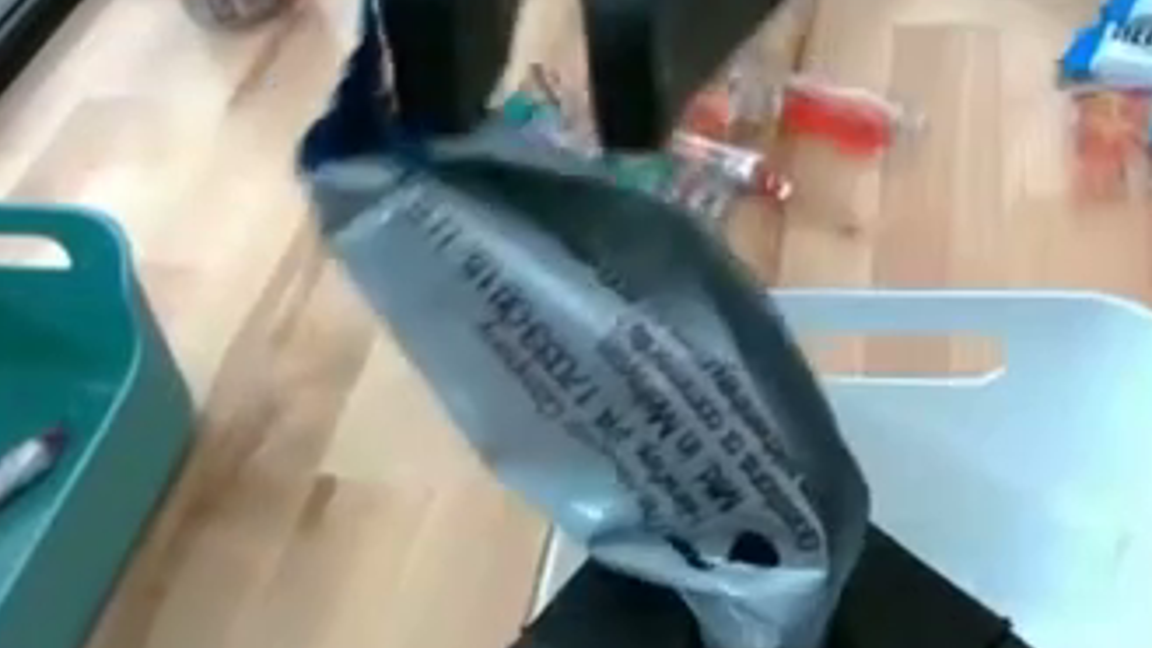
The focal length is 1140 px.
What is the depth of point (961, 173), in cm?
41.7
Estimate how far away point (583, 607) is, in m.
0.08
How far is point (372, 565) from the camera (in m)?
0.35
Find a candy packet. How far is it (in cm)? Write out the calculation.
Position in the image: (583, 316)
Edge pixels: (537, 506), (800, 352)
Span in the image = sqrt((800 - 537)^2 + (506 - 352)^2) = 305 px
True span ≈ 2.2 cm
Depth = focal length * true span / span in the image = 1140 * 2.2 / 305 = 8.2 cm
